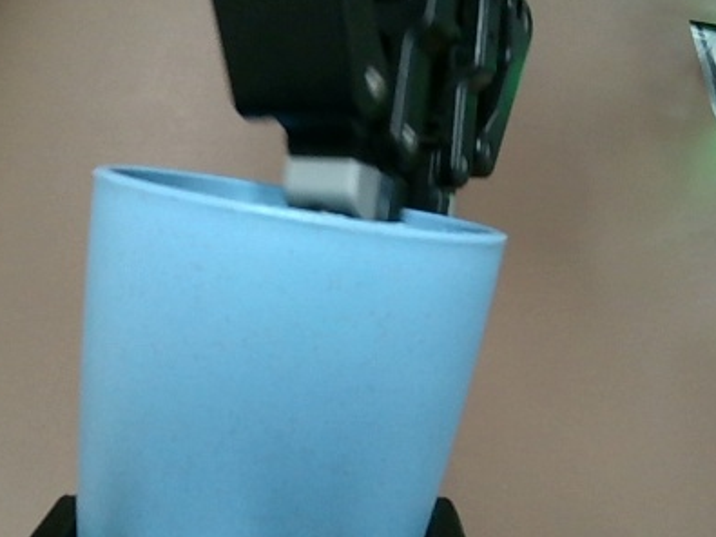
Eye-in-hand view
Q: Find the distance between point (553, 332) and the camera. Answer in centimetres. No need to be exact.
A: Its depth is about 63 cm.
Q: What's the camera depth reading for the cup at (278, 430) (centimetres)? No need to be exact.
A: The camera is 10 cm from the cup at (278, 430).
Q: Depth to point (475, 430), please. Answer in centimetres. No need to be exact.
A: The camera is 56 cm from point (475, 430).
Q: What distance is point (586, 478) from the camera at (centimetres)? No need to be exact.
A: I'd say 56 cm.
